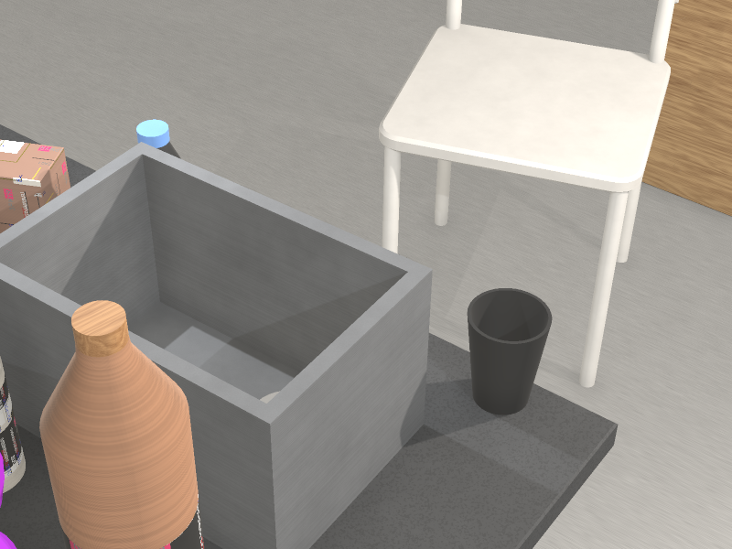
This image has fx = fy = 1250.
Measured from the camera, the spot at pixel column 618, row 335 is 93.6 inches away.
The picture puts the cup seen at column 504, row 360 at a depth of 40.3 inches.
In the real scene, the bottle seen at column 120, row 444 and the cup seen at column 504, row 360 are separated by 15.9 inches, point to point.
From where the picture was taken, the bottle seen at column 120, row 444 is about 28.0 inches away.
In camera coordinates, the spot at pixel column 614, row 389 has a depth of 89.2 inches.
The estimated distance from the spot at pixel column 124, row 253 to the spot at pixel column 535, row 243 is 62.6 inches.
